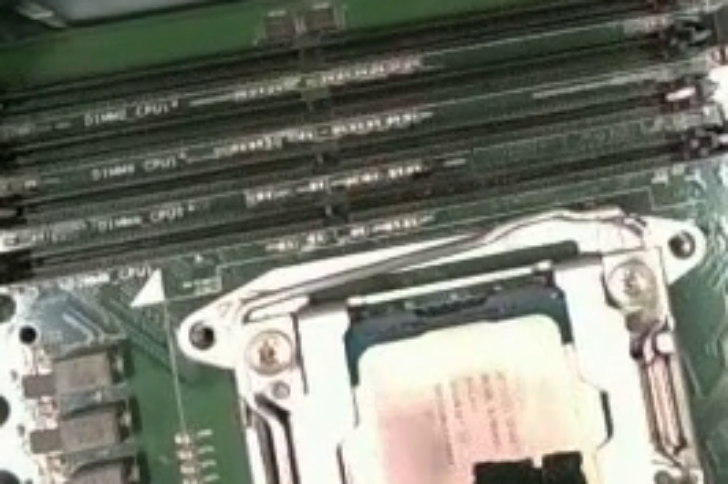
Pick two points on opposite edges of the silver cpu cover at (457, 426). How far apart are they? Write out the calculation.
Real size ≈ 8.2 cm
Edge pixels: (253, 467), (683, 382)
Size in the image = √((683 − 253)² + (467 − 382)²) = 438 px
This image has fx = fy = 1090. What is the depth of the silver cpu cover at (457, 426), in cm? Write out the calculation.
Depth = focal length × real size / size in the image = 1090 × 8.2 / 438 = 20.4 cm
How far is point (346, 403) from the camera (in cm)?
20.0
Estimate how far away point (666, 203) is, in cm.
21.6
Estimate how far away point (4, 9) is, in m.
0.20
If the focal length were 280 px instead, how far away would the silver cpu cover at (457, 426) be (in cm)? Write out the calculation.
Depth = focal length × real size / size in the image = 280 × 8.2 / 438 = 5.2 cm
